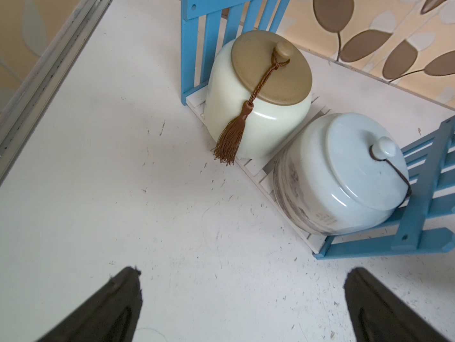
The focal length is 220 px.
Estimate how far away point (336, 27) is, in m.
0.460
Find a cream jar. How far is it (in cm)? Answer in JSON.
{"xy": [258, 104], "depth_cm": 22.6}
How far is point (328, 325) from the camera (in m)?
0.270
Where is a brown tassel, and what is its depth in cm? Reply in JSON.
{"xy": [231, 137], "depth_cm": 25.3}
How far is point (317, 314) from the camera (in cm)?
27.1
